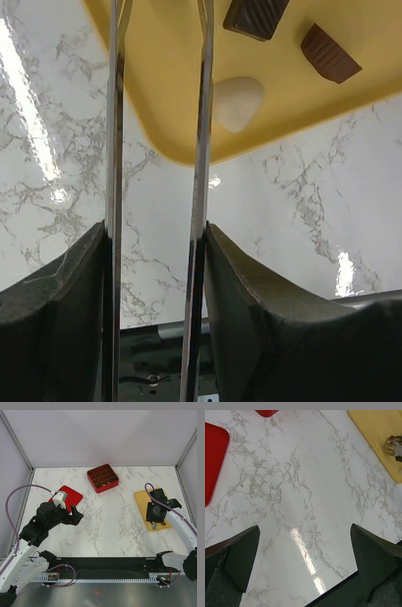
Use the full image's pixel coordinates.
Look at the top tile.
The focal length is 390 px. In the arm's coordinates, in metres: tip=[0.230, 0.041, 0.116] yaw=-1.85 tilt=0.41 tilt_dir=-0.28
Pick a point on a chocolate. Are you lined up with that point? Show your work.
Chocolate: pixel (256, 9)
Going straight down, the gripper lands at: (155, 143)
Error right in the image ≈ 0.053 m
Error up in the image ≈ 0.076 m
Image right, in the arm's axes = (cos(yaw), sin(yaw)) = (cos(-1.85), sin(-1.85)) = (-0.276, -0.961)
Image up, in the arm's axes = (-sin(yaw), cos(yaw)) = (0.961, -0.276)
Move = error right * image right + error up * image up = 0.053 * (-0.276, -0.961) + 0.076 * (0.961, -0.276) = (0.058, -0.072) m
Target = tip + move = (0.230, 0.041) + (0.058, -0.072) = (0.288, -0.031) m
Length of the move = sqrt(0.058^2 + (-0.072)^2) = 0.092 m
Lined up (within 0.02 m)? 0.092 >= 0.02, so no
